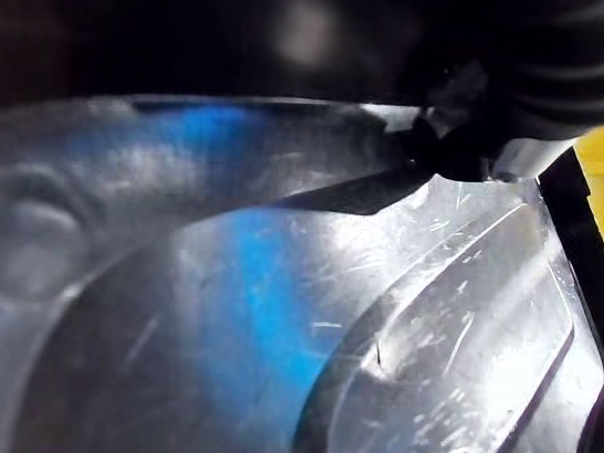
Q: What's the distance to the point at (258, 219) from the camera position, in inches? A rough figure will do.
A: 3in.
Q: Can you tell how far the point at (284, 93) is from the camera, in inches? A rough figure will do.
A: The camera is 3in from the point at (284, 93).
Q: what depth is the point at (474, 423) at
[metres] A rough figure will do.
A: Depth: 0.10m.
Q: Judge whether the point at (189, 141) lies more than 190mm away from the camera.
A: no
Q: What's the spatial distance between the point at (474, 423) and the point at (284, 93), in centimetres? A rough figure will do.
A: Around 11cm, point to point.
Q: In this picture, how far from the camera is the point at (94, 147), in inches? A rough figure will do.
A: Close to 3in.
